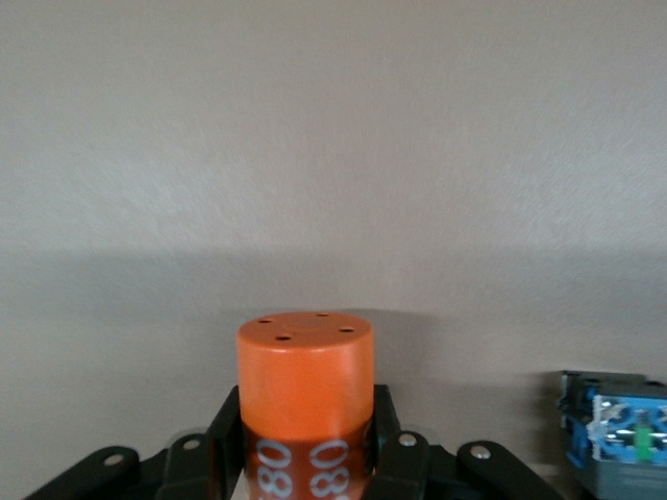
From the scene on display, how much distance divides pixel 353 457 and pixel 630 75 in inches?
7.08

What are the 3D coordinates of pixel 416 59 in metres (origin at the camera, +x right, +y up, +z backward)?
(0.034, 0.083, -0.170)

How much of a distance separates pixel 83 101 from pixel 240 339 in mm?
145

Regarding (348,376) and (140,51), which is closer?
(348,376)

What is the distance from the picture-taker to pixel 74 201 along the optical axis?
0.620 feet

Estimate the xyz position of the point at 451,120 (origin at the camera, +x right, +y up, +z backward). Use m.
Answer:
(0.048, 0.057, -0.170)

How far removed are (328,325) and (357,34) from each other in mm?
124

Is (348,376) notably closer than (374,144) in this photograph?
Yes

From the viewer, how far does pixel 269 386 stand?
11.7cm

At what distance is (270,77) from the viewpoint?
17.7 cm

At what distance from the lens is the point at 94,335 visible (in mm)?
190

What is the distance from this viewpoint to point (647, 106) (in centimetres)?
16.1

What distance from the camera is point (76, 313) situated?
0.625 feet

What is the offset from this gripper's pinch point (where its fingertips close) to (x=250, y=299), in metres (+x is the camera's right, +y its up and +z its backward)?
(-0.028, 0.042, -0.017)

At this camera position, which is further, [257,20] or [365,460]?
[257,20]

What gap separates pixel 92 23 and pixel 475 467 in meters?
0.234

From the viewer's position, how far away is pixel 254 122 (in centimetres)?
17.9

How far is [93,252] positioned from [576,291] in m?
0.216

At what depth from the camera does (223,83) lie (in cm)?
17.9

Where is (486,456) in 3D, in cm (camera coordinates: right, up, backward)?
(3.9, -5.3, -10.4)

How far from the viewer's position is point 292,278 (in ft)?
0.588

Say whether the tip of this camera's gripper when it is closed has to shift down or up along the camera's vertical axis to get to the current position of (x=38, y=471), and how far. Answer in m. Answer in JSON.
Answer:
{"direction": "down", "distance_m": 0.043}

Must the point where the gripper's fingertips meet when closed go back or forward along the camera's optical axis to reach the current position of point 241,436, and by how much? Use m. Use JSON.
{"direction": "back", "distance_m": 0.025}

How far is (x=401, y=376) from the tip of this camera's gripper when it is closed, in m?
0.041

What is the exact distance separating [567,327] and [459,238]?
2.31 inches
